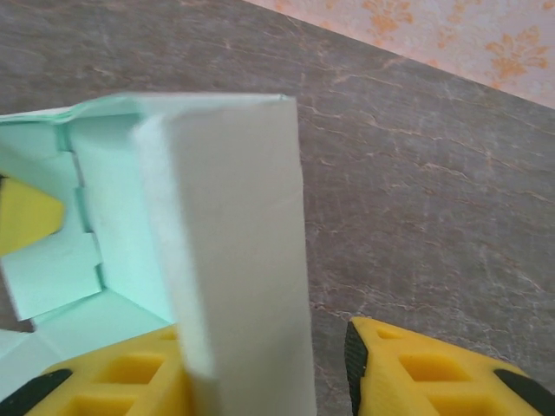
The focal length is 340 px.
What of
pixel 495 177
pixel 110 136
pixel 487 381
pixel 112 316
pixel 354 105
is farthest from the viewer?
pixel 354 105

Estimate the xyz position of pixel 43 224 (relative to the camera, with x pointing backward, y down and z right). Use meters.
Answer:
(-0.163, 0.009, -0.115)

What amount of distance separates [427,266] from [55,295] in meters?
0.237

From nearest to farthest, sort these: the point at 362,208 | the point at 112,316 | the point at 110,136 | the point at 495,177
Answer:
the point at 110,136
the point at 112,316
the point at 362,208
the point at 495,177

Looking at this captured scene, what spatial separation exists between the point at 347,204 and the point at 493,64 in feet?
0.810

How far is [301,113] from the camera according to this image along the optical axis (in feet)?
1.094

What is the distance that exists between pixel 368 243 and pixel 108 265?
17.5 centimetres

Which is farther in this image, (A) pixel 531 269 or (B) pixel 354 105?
(B) pixel 354 105

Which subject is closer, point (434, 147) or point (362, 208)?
point (362, 208)

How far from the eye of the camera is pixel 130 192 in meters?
0.158

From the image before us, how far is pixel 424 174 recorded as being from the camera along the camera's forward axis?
296 mm

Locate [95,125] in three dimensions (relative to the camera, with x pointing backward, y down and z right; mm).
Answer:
(-157, -37, -87)

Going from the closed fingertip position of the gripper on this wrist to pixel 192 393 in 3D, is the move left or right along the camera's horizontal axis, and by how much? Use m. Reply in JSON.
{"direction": "left", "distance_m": 0.018}

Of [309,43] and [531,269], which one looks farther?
[309,43]

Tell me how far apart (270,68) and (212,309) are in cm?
35.5

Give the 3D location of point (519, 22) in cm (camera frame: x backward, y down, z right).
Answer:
(-32.5, -17.7, 23.1)

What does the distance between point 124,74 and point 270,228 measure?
360 millimetres

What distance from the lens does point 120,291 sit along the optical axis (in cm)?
18.9

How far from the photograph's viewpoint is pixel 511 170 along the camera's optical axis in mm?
303

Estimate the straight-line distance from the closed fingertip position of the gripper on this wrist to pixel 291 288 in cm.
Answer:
2.2

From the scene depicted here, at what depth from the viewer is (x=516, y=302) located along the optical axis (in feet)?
0.766

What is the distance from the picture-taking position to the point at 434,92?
362 millimetres

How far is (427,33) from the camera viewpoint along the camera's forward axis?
37.4 cm

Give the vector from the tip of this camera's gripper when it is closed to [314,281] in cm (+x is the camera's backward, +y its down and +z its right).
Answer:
(-14.3, 1.8, 2.3)

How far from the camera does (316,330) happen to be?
0.714 ft

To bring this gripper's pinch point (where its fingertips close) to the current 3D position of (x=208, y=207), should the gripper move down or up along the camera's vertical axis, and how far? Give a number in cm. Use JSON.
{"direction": "up", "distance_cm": 3.5}

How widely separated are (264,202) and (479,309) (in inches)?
8.81
